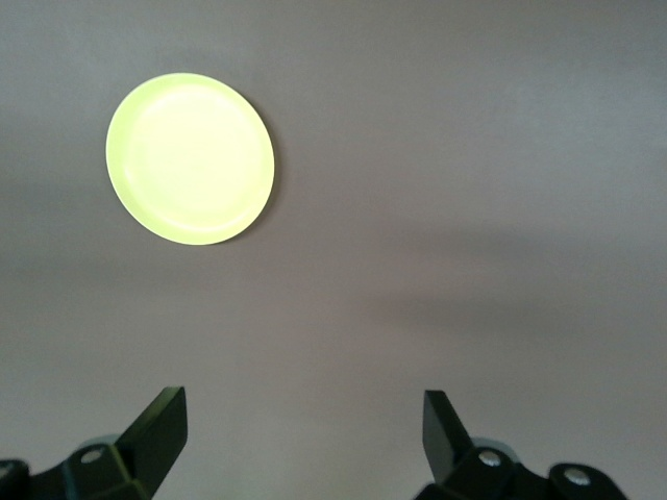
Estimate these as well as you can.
<question>Which of these is closer to the viewer: the point at (631, 410) or the point at (446, 181)? Use a full sentence.</question>
<answer>Measured from the camera, the closer of the point at (631, 410) and the point at (446, 181) is the point at (446, 181).</answer>
<question>what depth is the point at (478, 54) at
Use centimeters. A rough figure will do. Use a full sentence.</question>
<answer>The estimated depth of the point at (478, 54) from the camera is 42 cm.</answer>
<question>distance camera the point at (603, 260)
Use centimeters. A rough figure will do. Use a full sentence.</question>
<answer>Seen from the camera, the point at (603, 260) lies at a depth of 48 cm.</answer>
<question>How far away does the point at (367, 388) sit from the point where this was shot? Use centimeters. A rough figure will do. Use a full sentence.</question>
<answer>In this image, the depth of the point at (367, 388) is roughly 53 cm.</answer>
<question>How far is the point at (105, 331) from me, looking through this camera? Use centimeters. A rough figure will do. Use a full sentence.</question>
<answer>Measured from the camera, the point at (105, 331) is 51 cm away.</answer>
<question>Please determine how far apart the point at (446, 181) and the point at (478, 54) are. Use centimeters. A rough figure will do. Use a full sentence.</question>
<answer>The point at (478, 54) lies at a distance from the point at (446, 181) of about 14 cm.</answer>
<question>Need depth of the point at (634, 314) from the camera. Use centimeters. A rough figure will do. Use a full sentence.</question>
<answer>The camera sees the point at (634, 314) at a depth of 50 cm.</answer>
<question>So how far is the point at (634, 314) from the point at (105, 331)? Use centimeters. A rough figure will do. Use a full sentence.</question>
<answer>In the real scene, the point at (634, 314) and the point at (105, 331) are separated by 67 cm, point to point.</answer>
